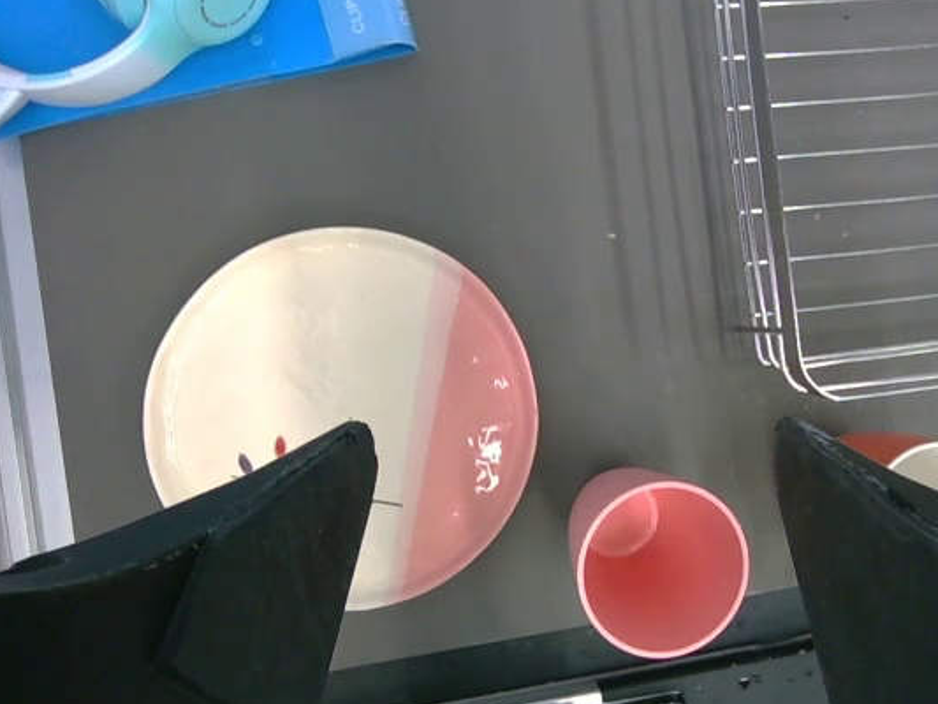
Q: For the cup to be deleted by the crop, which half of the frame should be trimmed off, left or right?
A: right
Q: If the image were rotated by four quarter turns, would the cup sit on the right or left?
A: right
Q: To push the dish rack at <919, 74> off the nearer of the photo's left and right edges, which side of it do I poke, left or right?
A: left
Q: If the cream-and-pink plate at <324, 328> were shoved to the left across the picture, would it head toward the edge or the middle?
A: the edge
